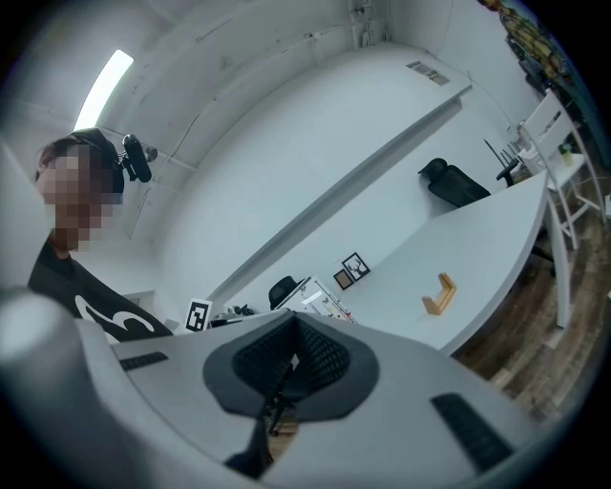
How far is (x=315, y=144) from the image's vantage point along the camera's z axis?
1106 millimetres

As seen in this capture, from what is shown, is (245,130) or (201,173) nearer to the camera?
(245,130)

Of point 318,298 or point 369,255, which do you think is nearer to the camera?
point 318,298

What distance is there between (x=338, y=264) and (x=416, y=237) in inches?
25.29

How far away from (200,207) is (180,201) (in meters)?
0.52

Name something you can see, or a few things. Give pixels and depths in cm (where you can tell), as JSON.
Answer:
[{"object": "holder", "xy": [441, 297]}, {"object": "card", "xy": [312, 298], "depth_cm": 21.3}]

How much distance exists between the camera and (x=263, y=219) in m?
1.23

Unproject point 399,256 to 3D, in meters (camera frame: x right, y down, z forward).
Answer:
(0.657, 0.081, 0.862)

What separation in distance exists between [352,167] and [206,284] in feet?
6.06

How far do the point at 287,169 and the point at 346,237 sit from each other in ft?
2.52

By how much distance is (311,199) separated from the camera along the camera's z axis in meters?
1.11

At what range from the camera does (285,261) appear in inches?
51.36

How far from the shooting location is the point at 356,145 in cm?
101.1

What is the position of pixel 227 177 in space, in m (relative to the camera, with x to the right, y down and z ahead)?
(-0.784, -0.713, 1.355)

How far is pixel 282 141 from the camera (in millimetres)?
1191

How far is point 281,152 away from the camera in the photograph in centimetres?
119.2

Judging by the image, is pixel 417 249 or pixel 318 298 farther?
pixel 417 249

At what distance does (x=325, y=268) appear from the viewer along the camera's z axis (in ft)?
3.96
